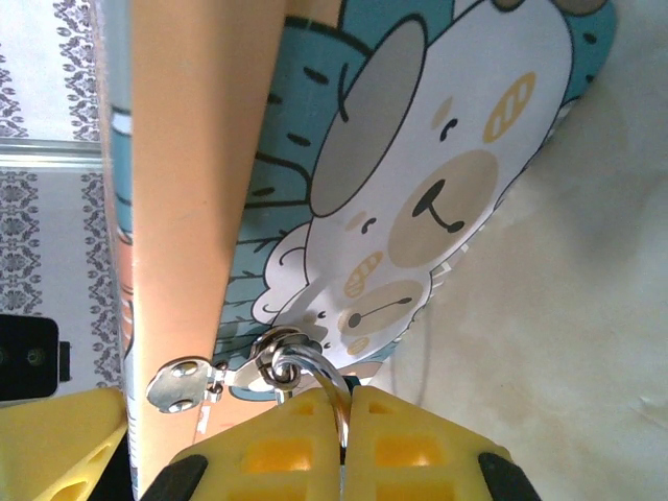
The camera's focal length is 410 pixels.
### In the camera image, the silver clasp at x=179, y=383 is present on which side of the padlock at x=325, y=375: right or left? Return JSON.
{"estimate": "left"}

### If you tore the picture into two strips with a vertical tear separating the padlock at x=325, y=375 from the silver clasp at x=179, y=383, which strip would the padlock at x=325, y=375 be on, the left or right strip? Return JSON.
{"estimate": "right"}

